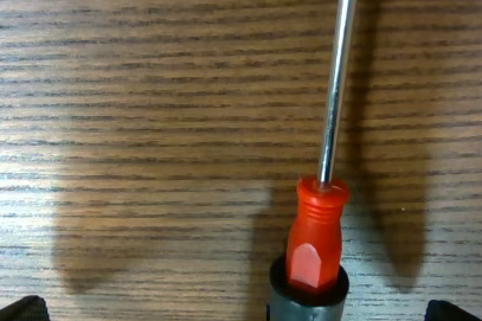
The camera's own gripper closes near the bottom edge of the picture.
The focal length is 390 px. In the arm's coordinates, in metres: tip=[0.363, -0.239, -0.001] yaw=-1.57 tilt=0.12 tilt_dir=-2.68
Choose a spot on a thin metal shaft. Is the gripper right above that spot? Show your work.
Thin metal shaft: at (336, 83)
Where the gripper would land: (234, 289)
Gap right in the picture: about 0.019 m
Gap up in the picture: about 0.057 m
Picture right, in the arm's axes = (cos(yaw), sin(yaw)) = (cos(-1.57), sin(-1.57)) = (0.001, -1.000)
Picture up, in the arm's axes = (-sin(yaw), cos(yaw)) = (1.000, 0.001)
Move = gap right * picture right + gap up * picture up = 0.019 * (0.001, -1.000) + 0.057 * (1.000, 0.001) = (0.057, -0.019) m
New position = tip + move = (0.363, -0.239) + (0.057, -0.019) = (0.420, -0.258) m
Length of the move = sqrt(0.057^2 + (-0.019)^2) = 0.060 m
Lined up (within 0.02 m)? 0.060 >= 0.02, so no
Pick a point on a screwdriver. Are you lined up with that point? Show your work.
Screwdriver: at (307, 273)
Where the gripper would land: (234, 289)
Gap right in the picture: about 0.014 m
Gap up in the picture: about 0.020 m
Picture right, in the arm's axes = (cos(yaw), sin(yaw)) = (cos(-1.57), sin(-1.57)) = (0.001, -1.000)
Picture up, in the arm's axes = (-sin(yaw), cos(yaw)) = (1.000, 0.001)
Move = gap right * picture right + gap up * picture up = 0.014 * (0.001, -1.000) + 0.020 * (1.000, 0.001) = (0.020, -0.014) m
New position = tip + move = (0.363, -0.239) + (0.020, -0.014) = (0.383, -0.253) m
Length of the move = sqrt(0.020^2 + (-0.014)^2) = 0.024 m
Lined up (within 0.02 m)? 0.024 >= 0.02, so no
